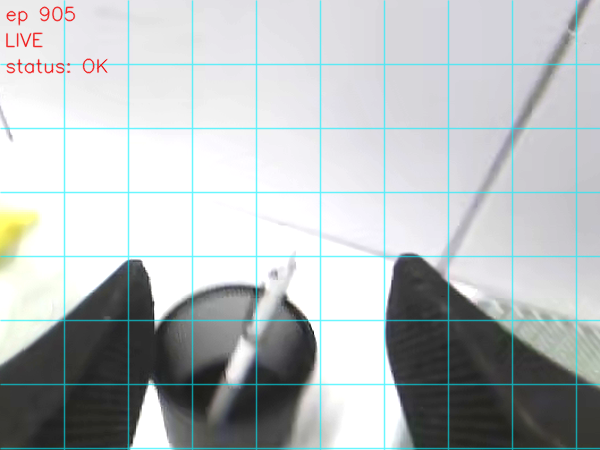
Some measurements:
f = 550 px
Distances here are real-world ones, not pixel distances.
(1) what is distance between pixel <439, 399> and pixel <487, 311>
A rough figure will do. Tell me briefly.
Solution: 29cm
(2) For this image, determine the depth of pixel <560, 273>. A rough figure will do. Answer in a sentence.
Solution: The depth is 40cm.
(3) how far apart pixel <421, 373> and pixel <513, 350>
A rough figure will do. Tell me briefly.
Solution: About 2cm apart.
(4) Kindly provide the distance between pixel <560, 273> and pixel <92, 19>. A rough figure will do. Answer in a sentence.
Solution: They're about 38cm apart.
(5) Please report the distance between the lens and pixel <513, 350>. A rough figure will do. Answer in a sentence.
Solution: Its depth is about 9cm.
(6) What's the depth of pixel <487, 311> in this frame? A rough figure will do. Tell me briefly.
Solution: Roughly 36cm.
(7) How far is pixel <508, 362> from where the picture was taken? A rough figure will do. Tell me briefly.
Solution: Somewhere near 8cm.
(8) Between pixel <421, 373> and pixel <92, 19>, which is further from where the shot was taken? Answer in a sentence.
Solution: Pixel <92, 19> is the farther one.
